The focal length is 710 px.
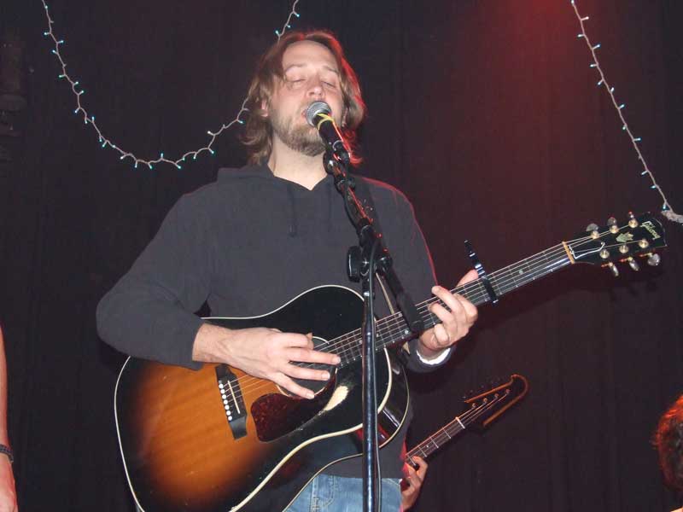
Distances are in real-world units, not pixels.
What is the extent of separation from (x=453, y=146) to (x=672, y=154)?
131 centimetres

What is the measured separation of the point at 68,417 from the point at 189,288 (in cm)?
206

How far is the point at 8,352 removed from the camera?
3979 millimetres

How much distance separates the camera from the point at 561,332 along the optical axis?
4.27m

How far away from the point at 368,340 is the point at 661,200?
10.8 ft

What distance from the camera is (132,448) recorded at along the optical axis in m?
2.28

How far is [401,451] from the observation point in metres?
2.21

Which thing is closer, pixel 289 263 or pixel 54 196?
pixel 289 263

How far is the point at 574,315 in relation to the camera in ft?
14.0

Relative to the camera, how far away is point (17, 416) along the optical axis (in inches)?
155

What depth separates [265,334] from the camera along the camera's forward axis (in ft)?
7.02

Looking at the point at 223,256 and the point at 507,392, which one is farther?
the point at 507,392

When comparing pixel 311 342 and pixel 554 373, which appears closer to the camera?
pixel 311 342

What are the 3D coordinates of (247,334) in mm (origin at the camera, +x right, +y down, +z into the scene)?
(-287, 238, 2174)

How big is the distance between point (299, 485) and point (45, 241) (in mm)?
2693

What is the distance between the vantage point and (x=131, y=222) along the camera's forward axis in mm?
4277

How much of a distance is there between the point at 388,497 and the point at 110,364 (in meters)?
2.49

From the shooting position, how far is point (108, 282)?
419 cm

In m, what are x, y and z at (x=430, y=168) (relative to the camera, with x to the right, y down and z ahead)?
(0.55, -0.54, 4.43)

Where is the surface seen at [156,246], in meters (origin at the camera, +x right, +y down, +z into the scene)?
(-0.64, -0.03, 2.47)

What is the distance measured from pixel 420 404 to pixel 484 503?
2.20ft
